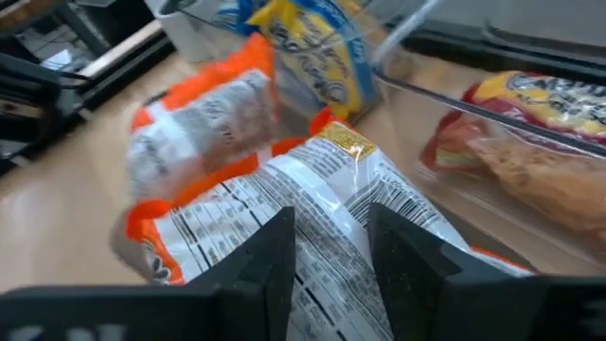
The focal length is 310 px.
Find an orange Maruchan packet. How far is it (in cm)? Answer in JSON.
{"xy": [209, 123], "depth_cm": 15.5}
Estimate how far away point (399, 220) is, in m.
0.091
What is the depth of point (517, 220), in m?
0.196
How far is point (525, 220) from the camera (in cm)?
19.3
